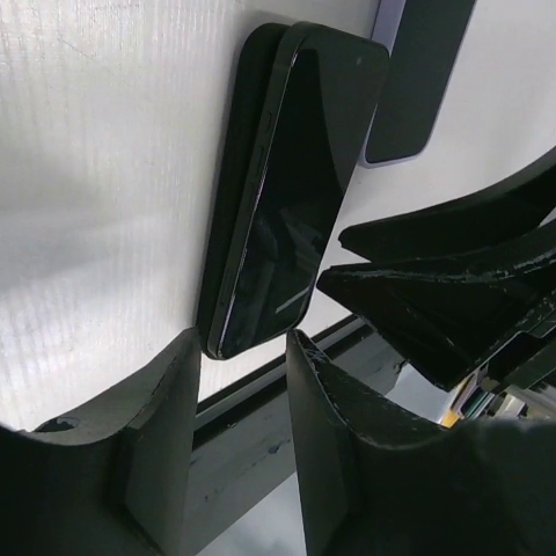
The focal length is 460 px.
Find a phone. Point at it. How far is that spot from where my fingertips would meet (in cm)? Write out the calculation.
Where the fingertips would meet: at (242, 337), depth ≈ 14.9 cm
Phone: at (307, 75), depth ≈ 16.4 cm
Forward = object depth − fingertip depth = 16.4 − 14.9 = 1.5 cm
Right of the fingertips ≈ 2.3 cm
Down from the fingertips ≈ -9.3 cm
Total distance = √(forward² + right² + down²) = √(1.5² + 2.3² + (-9.3)²) = 9.7 cm
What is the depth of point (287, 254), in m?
0.215
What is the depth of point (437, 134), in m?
0.303
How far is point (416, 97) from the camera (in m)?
0.240
